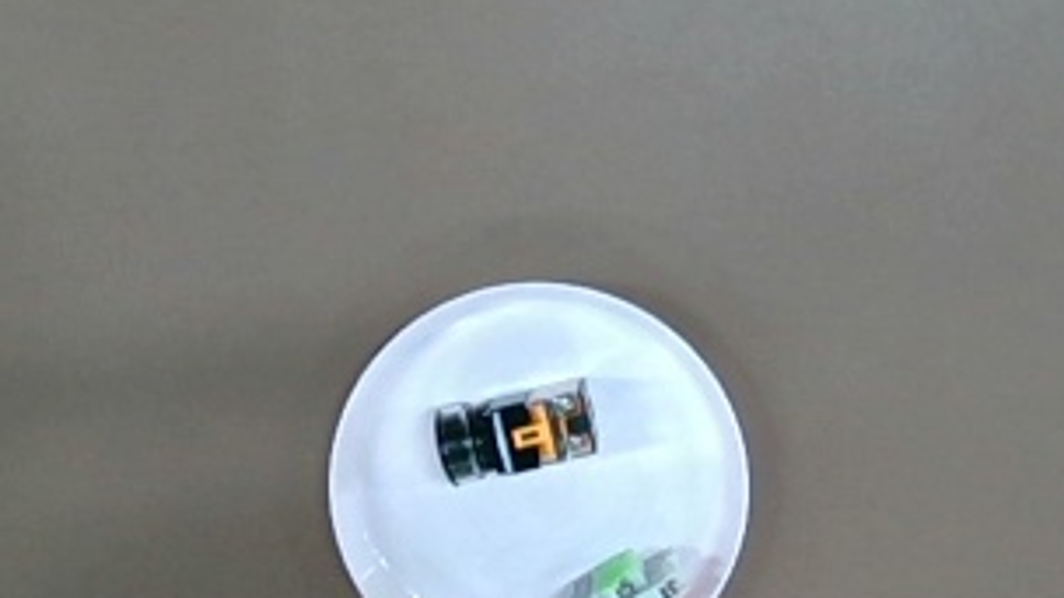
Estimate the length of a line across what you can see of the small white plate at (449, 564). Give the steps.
Physical size ≈ 18.4 cm
Edges: (330, 487), (747, 487)
Size in pixels = 747 - 330 = 417 px
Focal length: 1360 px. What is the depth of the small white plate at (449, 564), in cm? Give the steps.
Depth = focal length * physical size / size in pixels = 1360 * 18.4 / 417 = 60.0 cm
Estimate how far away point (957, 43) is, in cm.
58.9
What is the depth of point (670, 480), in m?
0.607
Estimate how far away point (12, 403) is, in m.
0.611
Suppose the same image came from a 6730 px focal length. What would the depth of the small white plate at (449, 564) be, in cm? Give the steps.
Depth = focal length * physical size / size in pixels = 6730 * 18.4 / 417 = 297.0 cm
